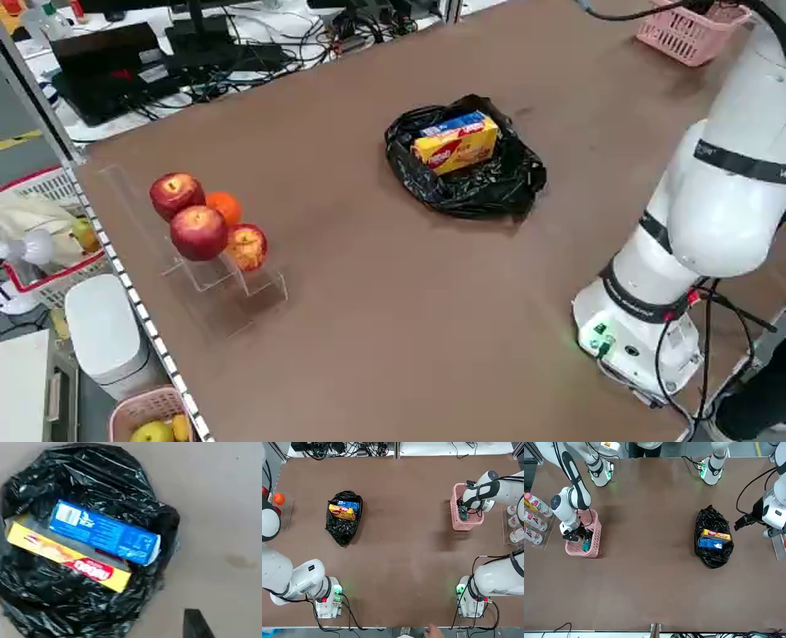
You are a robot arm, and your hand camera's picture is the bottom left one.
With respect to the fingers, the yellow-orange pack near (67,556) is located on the left.
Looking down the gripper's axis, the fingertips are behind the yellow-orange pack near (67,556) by 32 cm.
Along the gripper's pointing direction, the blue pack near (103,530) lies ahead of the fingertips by 36 cm.
